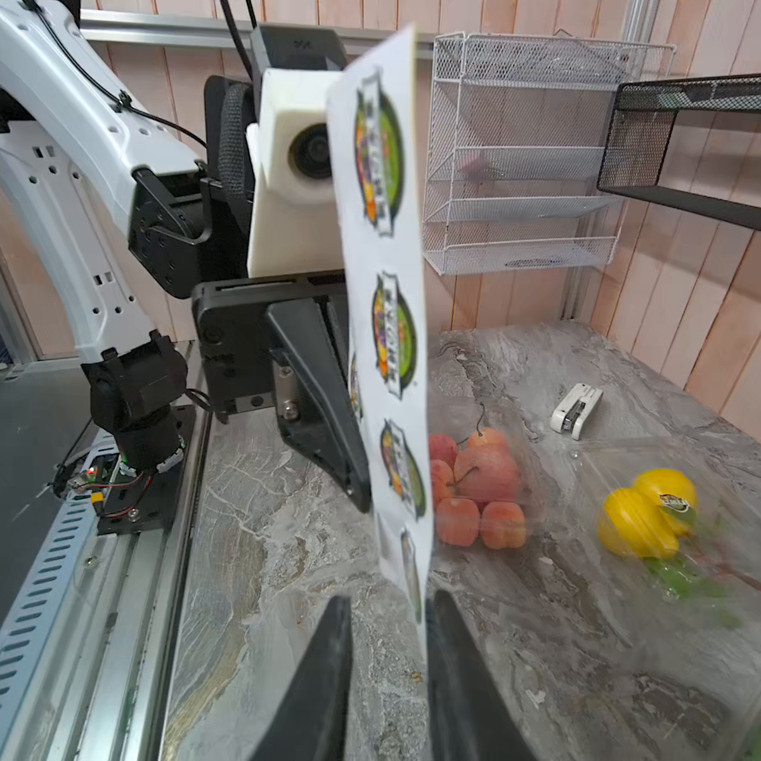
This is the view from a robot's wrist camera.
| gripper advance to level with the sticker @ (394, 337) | 2.9 centimetres |
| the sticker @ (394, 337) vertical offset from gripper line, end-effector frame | 5.1 centimetres up |
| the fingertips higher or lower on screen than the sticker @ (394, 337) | lower |
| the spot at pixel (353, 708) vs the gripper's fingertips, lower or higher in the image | lower |
